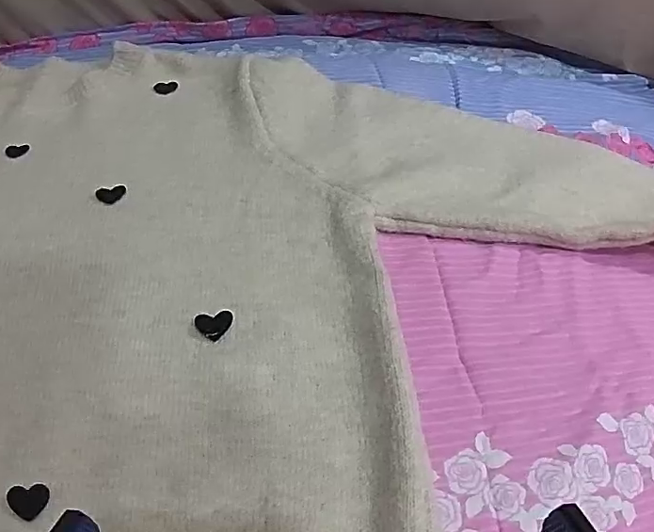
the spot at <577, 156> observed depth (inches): 18
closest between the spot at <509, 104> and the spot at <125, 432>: spot at <125, 432>
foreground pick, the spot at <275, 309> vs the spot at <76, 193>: spot at <275, 309>
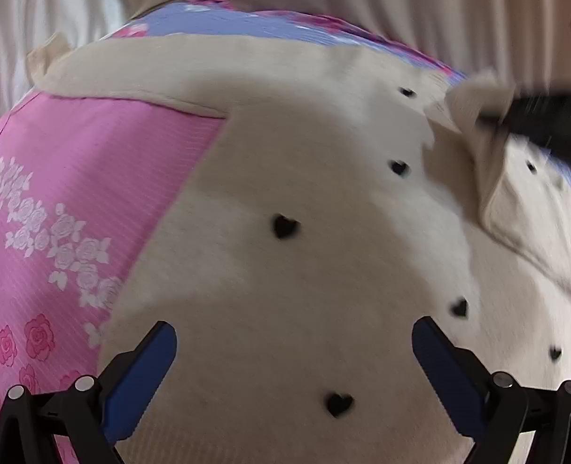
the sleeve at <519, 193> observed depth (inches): 11
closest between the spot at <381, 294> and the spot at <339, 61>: spot at <381, 294>
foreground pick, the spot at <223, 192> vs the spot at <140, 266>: spot at <140, 266>
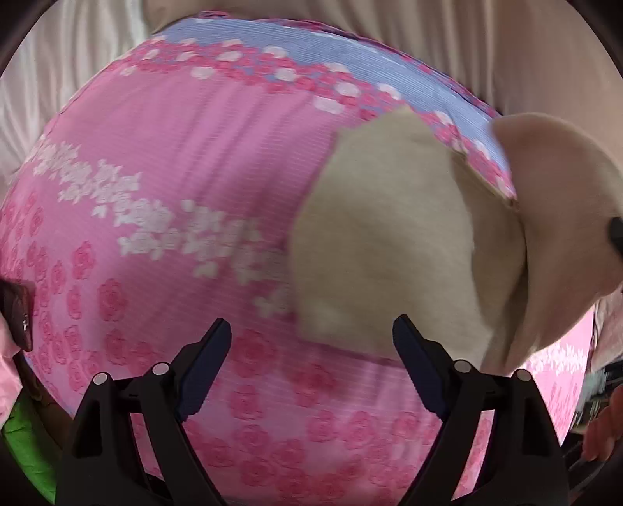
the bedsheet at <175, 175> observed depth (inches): 8
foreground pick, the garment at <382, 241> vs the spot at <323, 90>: garment at <382, 241>
